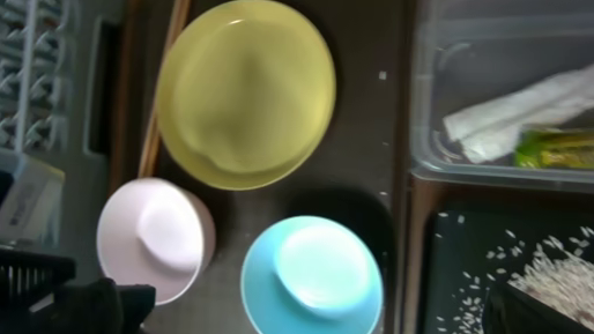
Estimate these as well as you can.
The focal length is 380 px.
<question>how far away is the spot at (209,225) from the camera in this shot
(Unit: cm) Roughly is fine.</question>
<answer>37 centimeters.</answer>
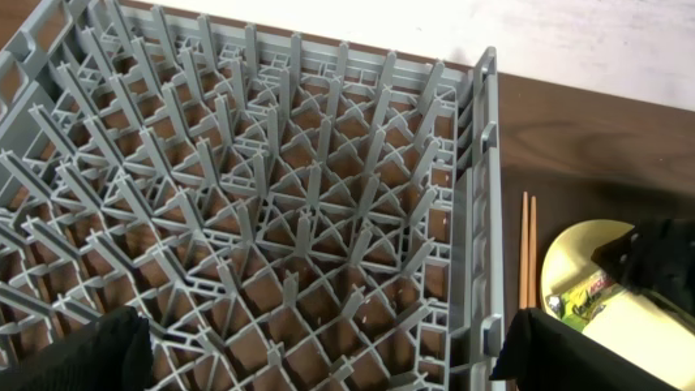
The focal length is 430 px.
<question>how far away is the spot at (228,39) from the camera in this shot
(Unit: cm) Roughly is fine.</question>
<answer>53 centimeters.</answer>
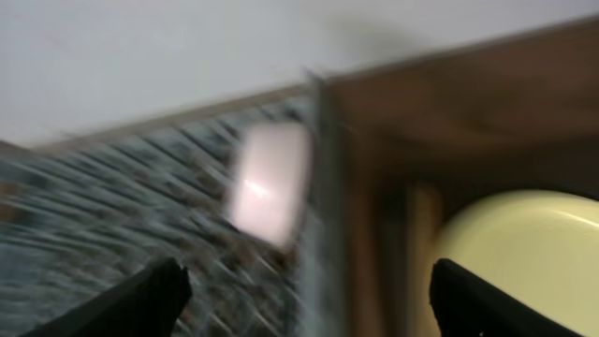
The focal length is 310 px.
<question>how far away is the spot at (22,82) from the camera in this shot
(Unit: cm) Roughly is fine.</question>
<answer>43 centimeters.</answer>
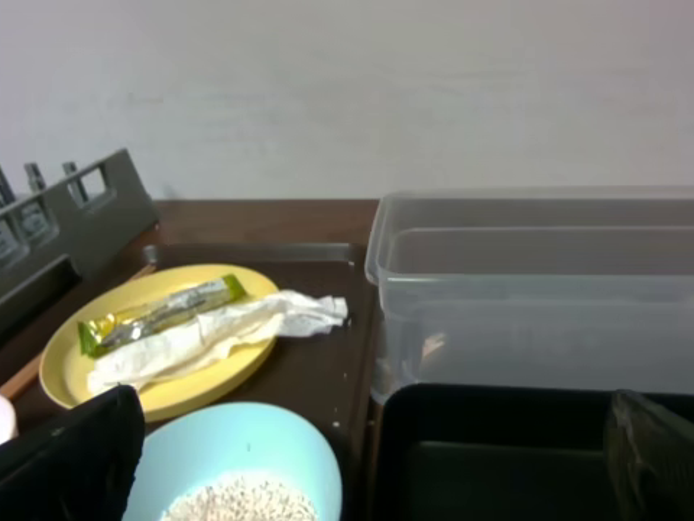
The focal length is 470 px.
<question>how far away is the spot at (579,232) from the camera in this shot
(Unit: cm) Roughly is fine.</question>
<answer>37 centimeters.</answer>
